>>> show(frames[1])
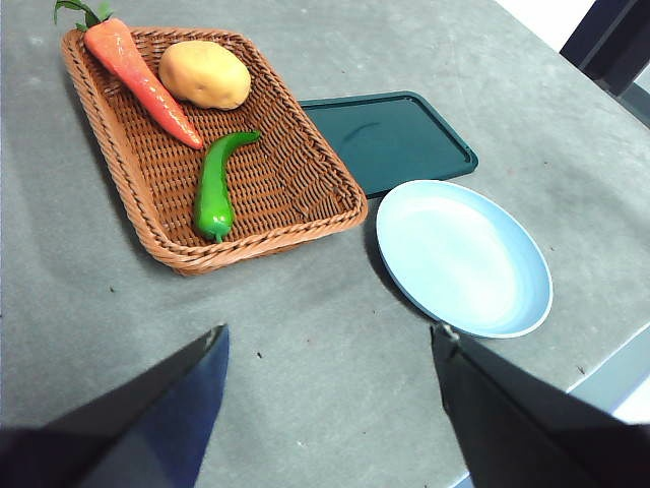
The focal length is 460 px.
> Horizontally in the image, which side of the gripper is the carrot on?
Left.
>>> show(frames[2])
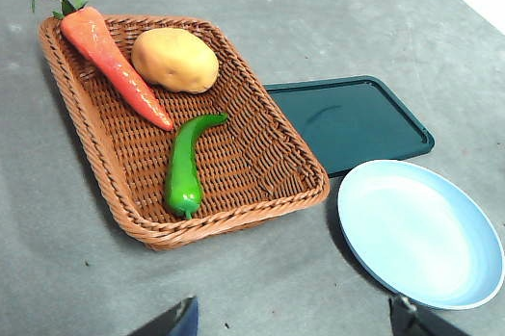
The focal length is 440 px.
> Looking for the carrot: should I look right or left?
Left.
